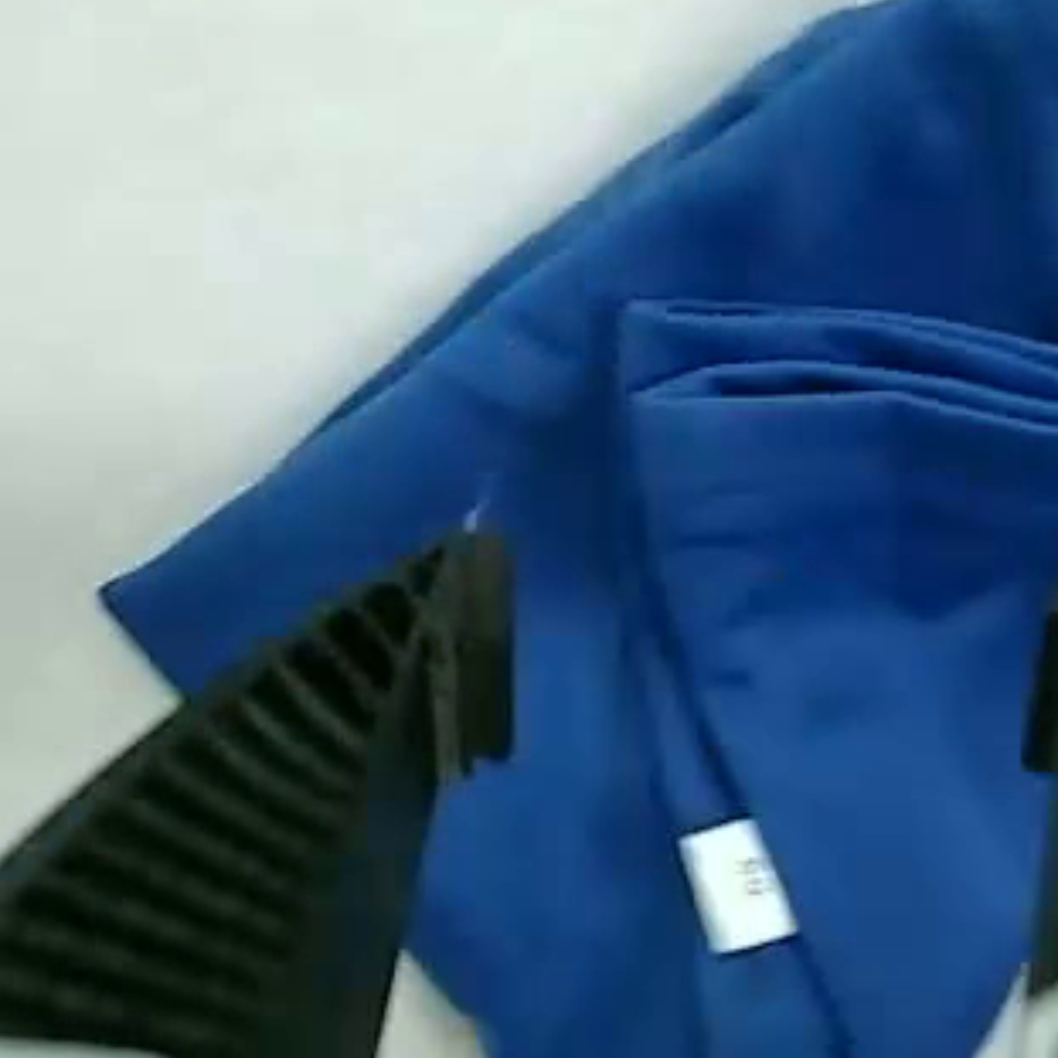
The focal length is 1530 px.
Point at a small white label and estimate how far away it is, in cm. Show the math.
Pixel: (739, 886)
Opposite edges: (717, 828), (756, 947)
Apparent span = √((756 − 717)² + (947 − 828)²) = 125 px
Real span ≈ 1.8 cm
Depth = focal length × real span / apparent span = 1530 × 1.8 / 125 = 22.0 cm
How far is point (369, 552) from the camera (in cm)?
22.7
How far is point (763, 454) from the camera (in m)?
0.210
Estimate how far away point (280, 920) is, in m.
0.091
